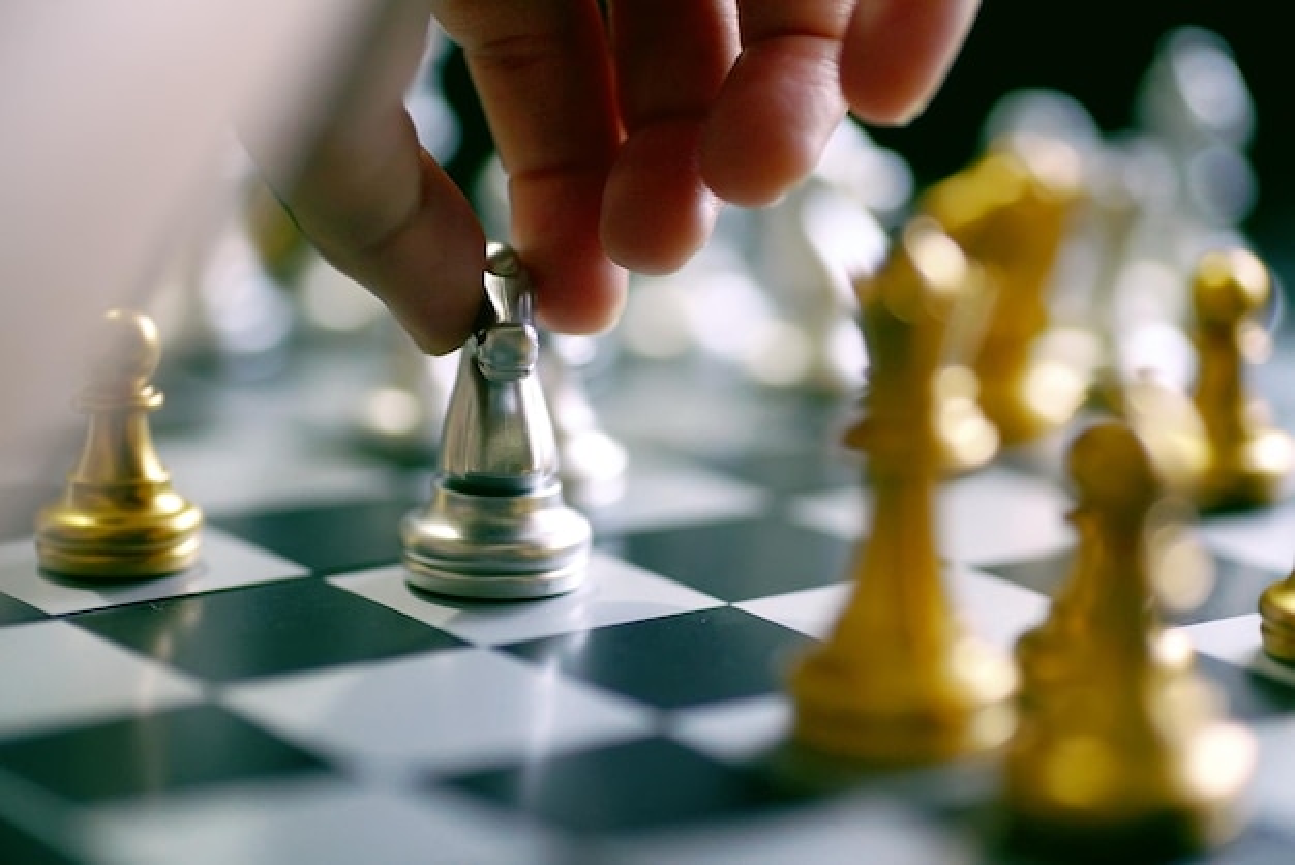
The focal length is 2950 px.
direct distance the chess piece head at x=1111, y=470–the chess piece base at x=1140, y=820: 3.7 centimetres
camera depth of the silver chess piece at x=497, y=468: 36.0 centimetres
distance the silver chess piece at x=497, y=468 to the surface at x=131, y=9: 8.0 centimetres
depth reading for the chess piece base at x=1140, y=820: 27.2 centimetres
